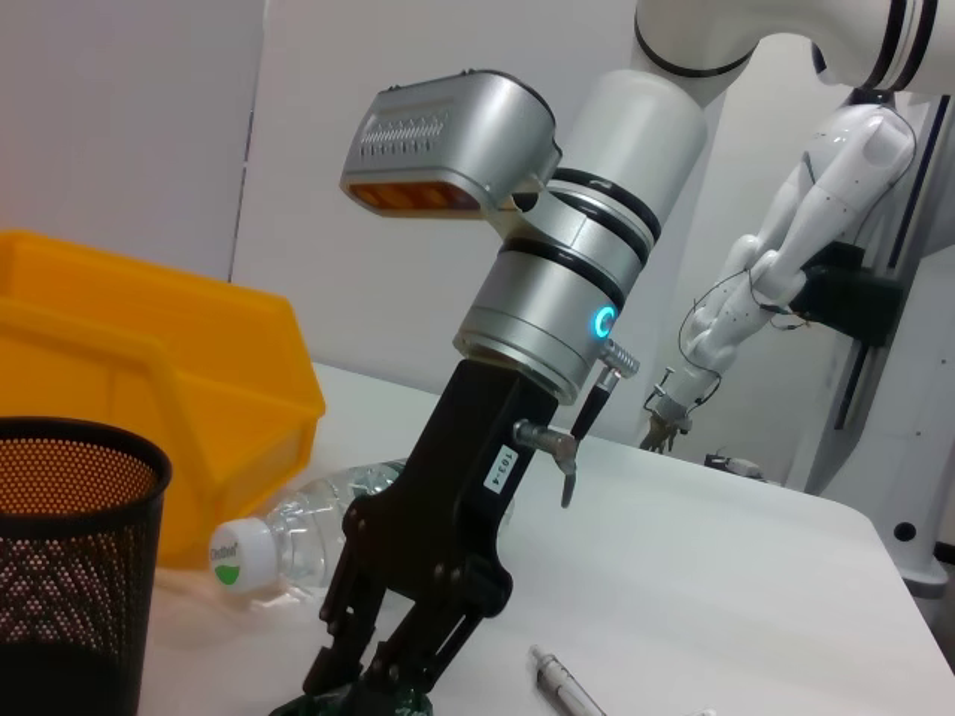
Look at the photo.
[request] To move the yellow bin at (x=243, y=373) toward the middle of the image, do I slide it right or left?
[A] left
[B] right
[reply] B
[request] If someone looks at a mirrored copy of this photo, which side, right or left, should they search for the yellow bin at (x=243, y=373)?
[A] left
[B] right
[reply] B
